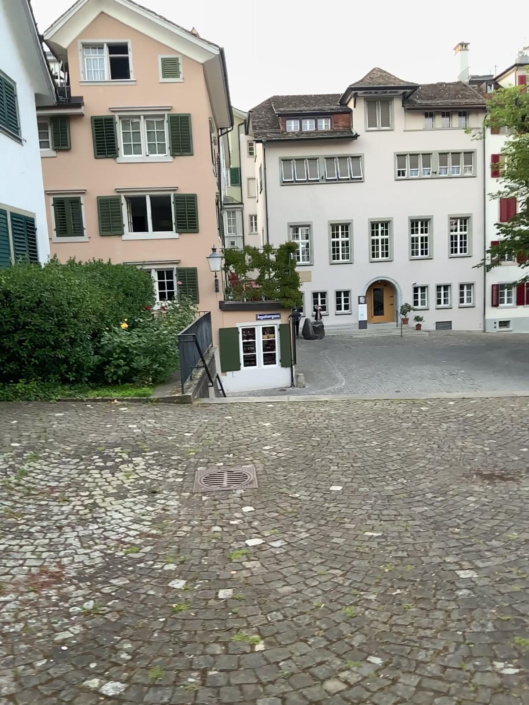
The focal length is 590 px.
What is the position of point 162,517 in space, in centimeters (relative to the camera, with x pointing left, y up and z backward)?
(77, -126, -441)

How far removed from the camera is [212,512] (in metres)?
4.53

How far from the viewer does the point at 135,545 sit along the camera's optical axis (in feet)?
12.8

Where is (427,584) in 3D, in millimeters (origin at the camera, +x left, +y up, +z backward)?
(-892, -1290, -3242)

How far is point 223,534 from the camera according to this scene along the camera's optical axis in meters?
4.09

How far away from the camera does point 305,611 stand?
118 inches

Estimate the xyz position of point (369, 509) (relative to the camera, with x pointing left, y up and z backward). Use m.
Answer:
(-0.79, -1.21, -4.47)

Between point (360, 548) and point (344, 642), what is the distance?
1.10m

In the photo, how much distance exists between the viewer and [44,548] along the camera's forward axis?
12.7 ft

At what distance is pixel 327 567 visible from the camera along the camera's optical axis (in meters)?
3.51

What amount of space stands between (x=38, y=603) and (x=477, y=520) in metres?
2.88

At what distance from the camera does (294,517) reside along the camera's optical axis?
4.38 metres

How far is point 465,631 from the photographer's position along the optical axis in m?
2.77

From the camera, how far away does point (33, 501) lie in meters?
4.68
